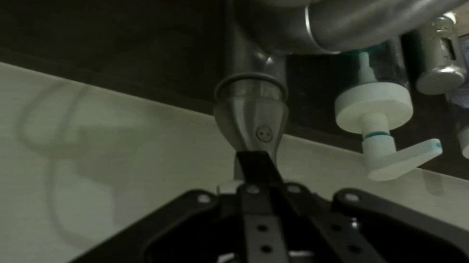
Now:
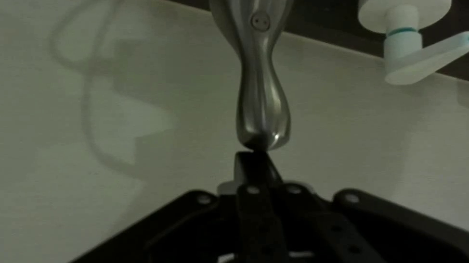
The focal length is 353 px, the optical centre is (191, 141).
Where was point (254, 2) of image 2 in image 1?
[256, 117]
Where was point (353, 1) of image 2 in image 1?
[329, 106]
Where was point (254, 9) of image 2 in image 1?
[257, 123]
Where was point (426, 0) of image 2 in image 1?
[393, 109]
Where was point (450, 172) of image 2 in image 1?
hidden
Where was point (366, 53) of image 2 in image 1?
[343, 148]
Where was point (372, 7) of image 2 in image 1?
[348, 114]
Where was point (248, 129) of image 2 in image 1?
hidden
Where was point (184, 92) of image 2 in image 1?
[182, 187]
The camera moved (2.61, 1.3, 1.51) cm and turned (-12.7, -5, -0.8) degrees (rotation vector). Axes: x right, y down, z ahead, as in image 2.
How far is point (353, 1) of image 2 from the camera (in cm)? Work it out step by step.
In image 1: (329, 106)
Lens distortion: small
With the camera's turn undone = (329, 106) rotated by (12.7, 5, 0.8) degrees = (375, 23)
Shift in x = 375 - 353 = 22 px
Pixels from centre = 375 - 191 = 184 px
Depth = (focal length * move right - pixels from centre * move ahead) / shift = (353 * 2.61 - 184 * 1.51) / 22 = (921.33 - 277.84) / 22 = 643.49 / 22 = 29.2 cm
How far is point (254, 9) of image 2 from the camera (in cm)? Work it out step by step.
In image 1: (257, 123)
Lens distortion: small
With the camera's turn undone = (257, 123) rotated by (12.7, 5, 0.8) degrees = (294, 42)
Shift in x = 294 - 254 = 40 px
Pixels from centre = 294 - 191 = 103 px
Depth = (focal length * move right - pixels from centre * move ahead) / shift = (353 * 2.61 - 103 * 1.51) / 40 = (921.33 - 155.53) / 40 = 765.8 / 40 = 19.1 cm
